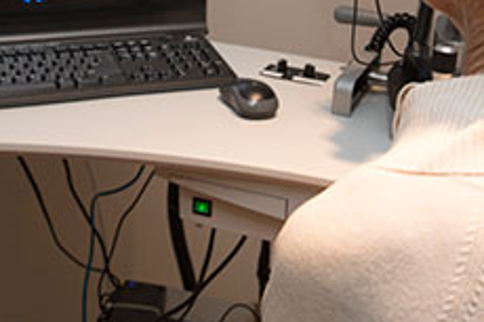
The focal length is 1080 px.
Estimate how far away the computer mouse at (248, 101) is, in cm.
159.1
